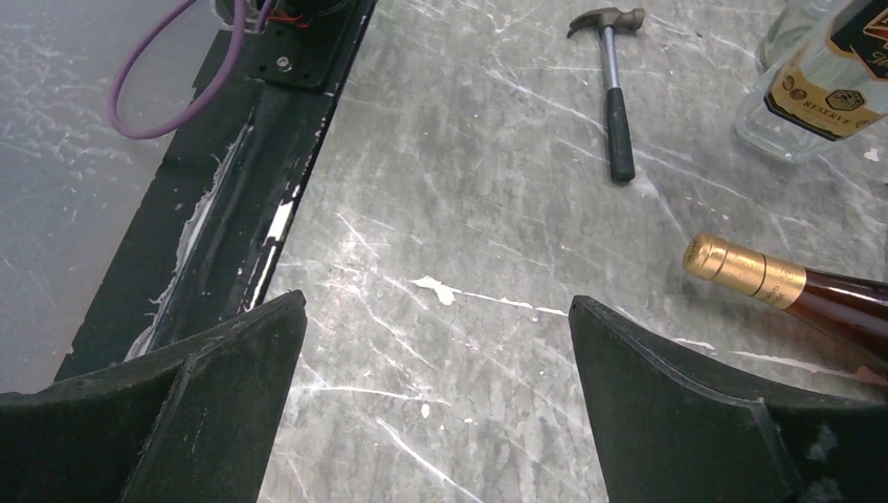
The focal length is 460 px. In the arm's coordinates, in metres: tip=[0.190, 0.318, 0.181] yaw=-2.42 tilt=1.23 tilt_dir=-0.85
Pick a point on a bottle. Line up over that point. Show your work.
Bottle: at (840, 303)
Spot straight below the gripper: (449, 366)
Gap right in the picture ≈ 0.233 m
Gap up in the picture ≈ 0.029 m
Picture right, in the arm's axes = (cos(yaw), sin(yaw)) = (cos(-2.42), sin(-2.42)) = (-0.751, -0.661)
Picture up, in the arm's axes = (-sin(yaw), cos(yaw)) = (0.661, -0.751)
Move = gap right * picture right + gap up * picture up = 0.233 * (-0.751, -0.661) + 0.029 * (0.661, -0.751) = (-0.156, -0.176) m
Target = tip + move = (0.190, 0.318) + (-0.156, -0.176) = (0.034, 0.142) m
Distance to move = sqrt((-0.156)^2 + (-0.176)^2) = 0.235 m
Already lined up (within 0.02 m)? 0.235 >= 0.02, so no
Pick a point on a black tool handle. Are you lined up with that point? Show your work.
Black tool handle: at (615, 107)
Spot straight below the gripper: (449, 366)
Gap right in the picture ≈ 0.134 m
Gap up in the picture ≈ 0.201 m
Picture right, in the arm's axes = (cos(yaw), sin(yaw)) = (cos(-2.42), sin(-2.42)) = (-0.751, -0.661)
Picture up, in the arm's axes = (-sin(yaw), cos(yaw)) = (0.661, -0.751)
Move = gap right * picture right + gap up * picture up = 0.134 * (-0.751, -0.661) + 0.201 * (0.661, -0.751) = (0.032, -0.240) m
Target = tip + move = (0.190, 0.318) + (0.032, -0.240) = (0.222, 0.078) m
Distance to move = sqrt(0.032^2 + (-0.240)^2) = 0.242 m
Lined up (within 0.02 m)? 0.242 >= 0.02, so no
